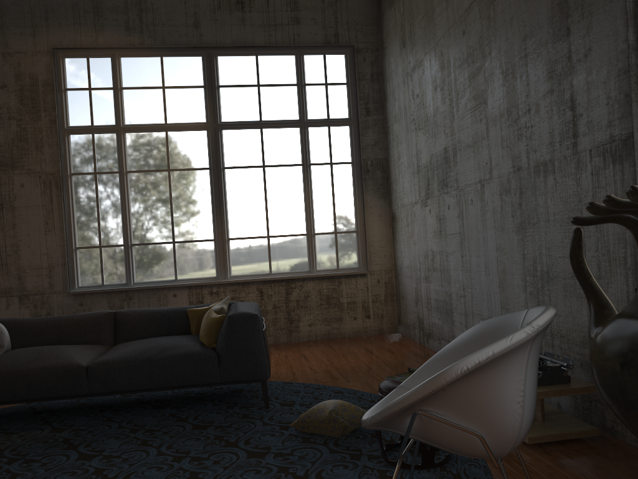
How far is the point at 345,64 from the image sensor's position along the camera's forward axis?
8298mm

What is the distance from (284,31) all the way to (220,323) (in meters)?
5.13

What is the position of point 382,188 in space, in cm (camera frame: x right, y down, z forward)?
(96, -103, 830)

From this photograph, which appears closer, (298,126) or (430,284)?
(430,284)

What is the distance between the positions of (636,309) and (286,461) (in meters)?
2.17

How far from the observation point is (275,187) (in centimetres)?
814

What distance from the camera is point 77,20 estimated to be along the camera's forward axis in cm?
768

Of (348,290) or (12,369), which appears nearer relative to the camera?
(12,369)

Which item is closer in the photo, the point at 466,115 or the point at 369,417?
the point at 369,417

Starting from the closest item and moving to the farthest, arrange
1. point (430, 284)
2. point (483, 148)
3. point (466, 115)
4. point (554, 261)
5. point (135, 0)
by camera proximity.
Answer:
1. point (554, 261)
2. point (483, 148)
3. point (466, 115)
4. point (430, 284)
5. point (135, 0)

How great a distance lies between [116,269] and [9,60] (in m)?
3.19

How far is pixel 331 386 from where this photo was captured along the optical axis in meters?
5.31

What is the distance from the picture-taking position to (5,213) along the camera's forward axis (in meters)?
7.55

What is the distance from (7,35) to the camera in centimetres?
756

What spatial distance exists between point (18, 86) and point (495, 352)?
7888 mm

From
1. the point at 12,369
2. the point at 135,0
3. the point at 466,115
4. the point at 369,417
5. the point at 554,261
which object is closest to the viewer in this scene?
the point at 369,417

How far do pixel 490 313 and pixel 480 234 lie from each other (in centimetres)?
75

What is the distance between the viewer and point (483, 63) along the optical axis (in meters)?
5.01

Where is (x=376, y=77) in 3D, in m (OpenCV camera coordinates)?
(0.86, -2.69, 8.29)

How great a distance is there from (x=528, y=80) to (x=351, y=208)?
4.23 metres

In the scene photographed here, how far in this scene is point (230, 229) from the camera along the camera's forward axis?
26.4ft

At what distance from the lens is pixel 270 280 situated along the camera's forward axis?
8064mm

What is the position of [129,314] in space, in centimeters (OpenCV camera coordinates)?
(-187, 56, 545)
